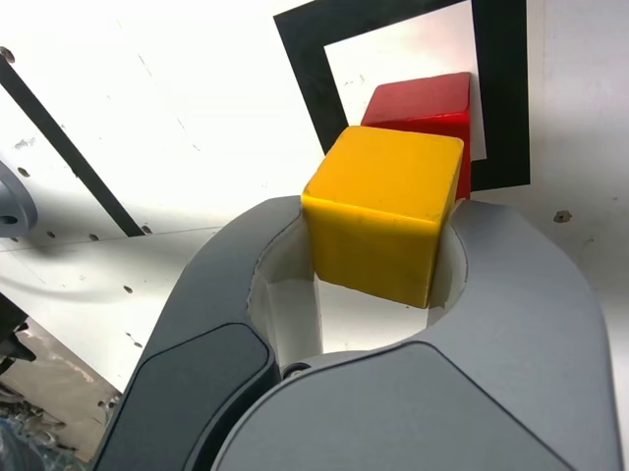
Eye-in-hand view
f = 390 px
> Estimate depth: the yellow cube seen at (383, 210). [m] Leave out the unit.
0.098
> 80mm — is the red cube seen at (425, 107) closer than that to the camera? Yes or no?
no
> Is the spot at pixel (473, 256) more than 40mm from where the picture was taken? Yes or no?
yes
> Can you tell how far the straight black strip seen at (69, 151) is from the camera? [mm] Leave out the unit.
263
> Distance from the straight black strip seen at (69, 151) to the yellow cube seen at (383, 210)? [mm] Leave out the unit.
254
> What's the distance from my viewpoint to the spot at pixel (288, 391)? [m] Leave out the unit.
0.059
